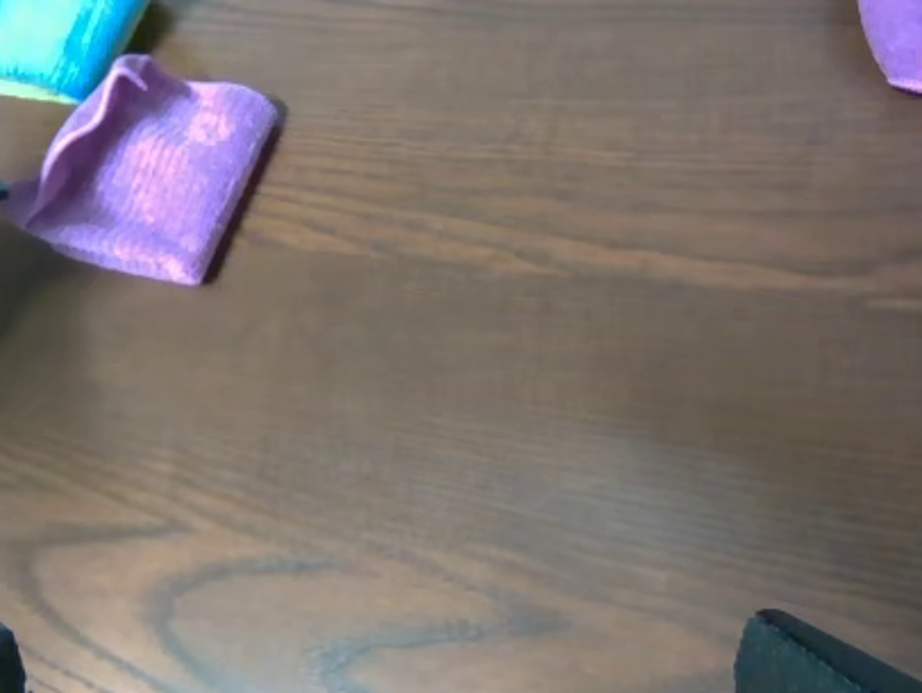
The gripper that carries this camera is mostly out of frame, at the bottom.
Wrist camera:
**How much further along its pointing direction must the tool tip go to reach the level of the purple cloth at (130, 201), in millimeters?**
400 mm

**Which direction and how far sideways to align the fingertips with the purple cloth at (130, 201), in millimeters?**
Left 149 mm

